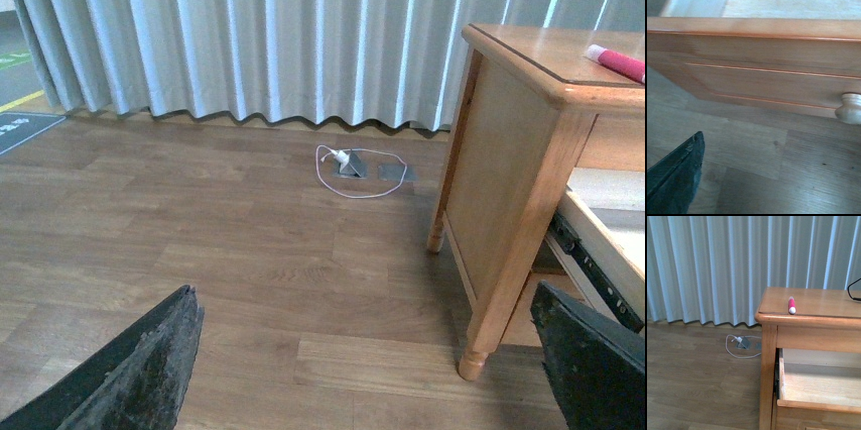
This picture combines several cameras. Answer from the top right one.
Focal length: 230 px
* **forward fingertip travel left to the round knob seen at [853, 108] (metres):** 0.057
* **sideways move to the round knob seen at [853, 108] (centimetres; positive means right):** +4.8
